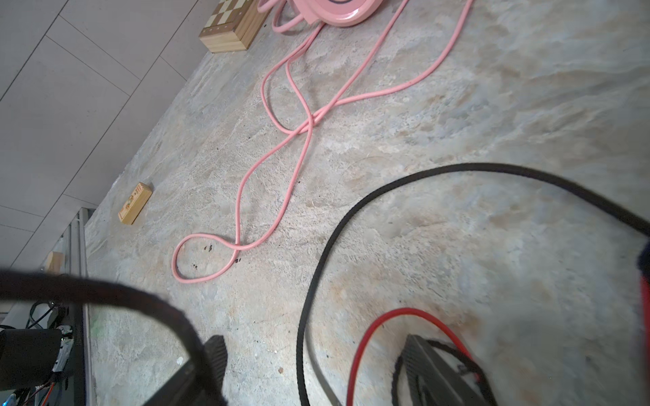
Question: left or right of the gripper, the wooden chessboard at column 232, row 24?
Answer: Left, judging by the image.

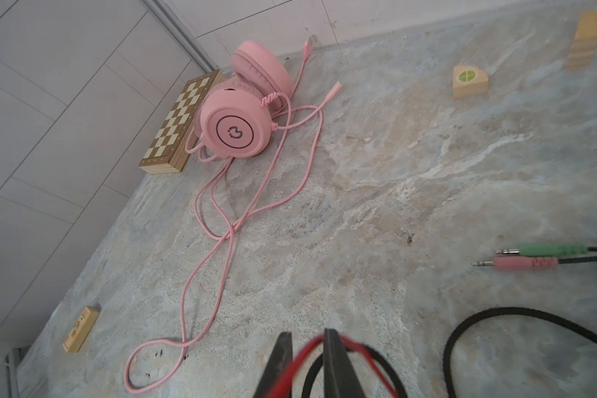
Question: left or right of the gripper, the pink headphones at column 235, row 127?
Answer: Left, judging by the image.

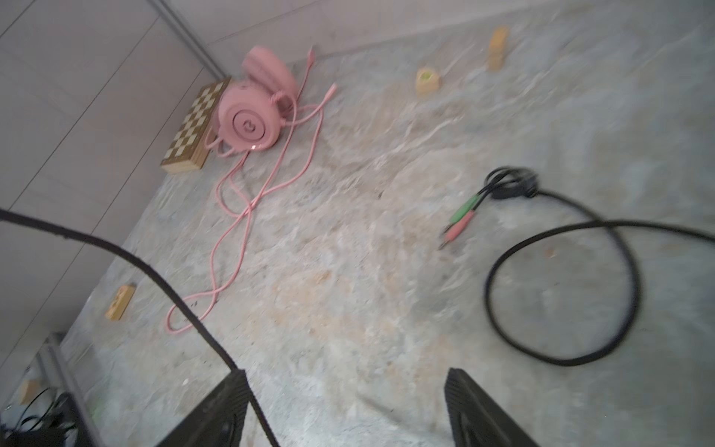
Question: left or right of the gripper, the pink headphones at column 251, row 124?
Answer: Left, judging by the image.

